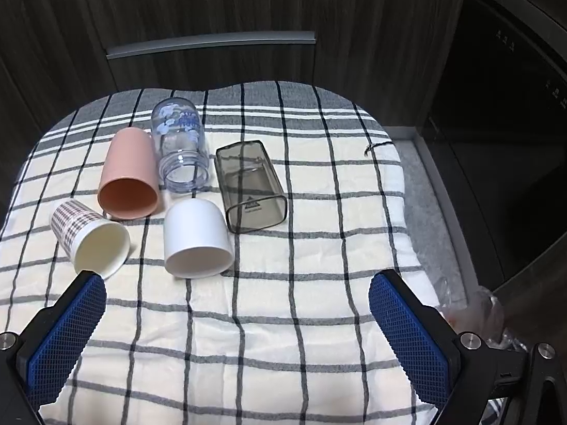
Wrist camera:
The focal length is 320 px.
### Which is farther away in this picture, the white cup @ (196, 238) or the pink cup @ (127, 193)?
The pink cup.

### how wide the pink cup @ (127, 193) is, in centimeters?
6.6 centimeters.

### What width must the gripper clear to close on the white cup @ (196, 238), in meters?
0.064 meters.

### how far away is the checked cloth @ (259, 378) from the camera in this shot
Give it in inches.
10.2 inches.

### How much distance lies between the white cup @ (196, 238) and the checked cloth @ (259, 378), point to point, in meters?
0.149 meters.

